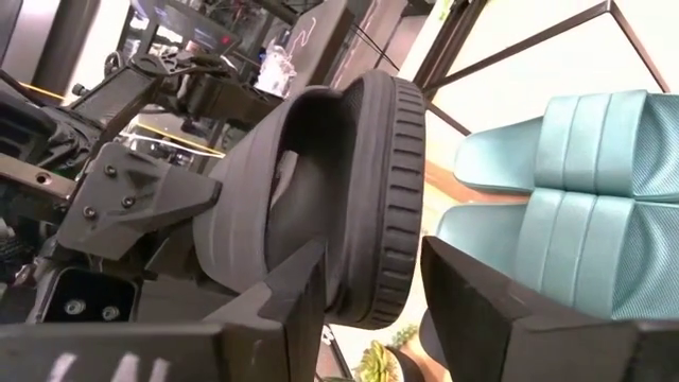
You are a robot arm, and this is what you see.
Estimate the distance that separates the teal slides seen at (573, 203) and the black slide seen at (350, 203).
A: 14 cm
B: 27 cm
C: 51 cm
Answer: B
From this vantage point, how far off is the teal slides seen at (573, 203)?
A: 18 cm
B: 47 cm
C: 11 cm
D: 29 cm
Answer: D
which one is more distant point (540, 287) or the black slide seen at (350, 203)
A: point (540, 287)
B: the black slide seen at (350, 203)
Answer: A
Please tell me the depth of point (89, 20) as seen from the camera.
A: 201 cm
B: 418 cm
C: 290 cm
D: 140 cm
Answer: C
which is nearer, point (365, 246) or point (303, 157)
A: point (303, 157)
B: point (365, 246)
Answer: B
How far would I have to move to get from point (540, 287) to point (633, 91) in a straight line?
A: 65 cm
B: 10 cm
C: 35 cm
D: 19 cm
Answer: D
